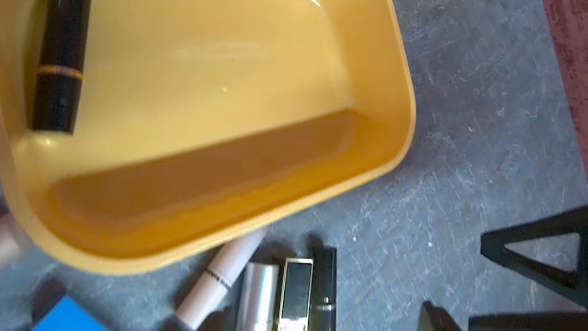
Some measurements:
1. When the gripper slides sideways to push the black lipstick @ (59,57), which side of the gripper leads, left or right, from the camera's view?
left
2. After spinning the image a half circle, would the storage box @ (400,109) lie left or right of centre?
left
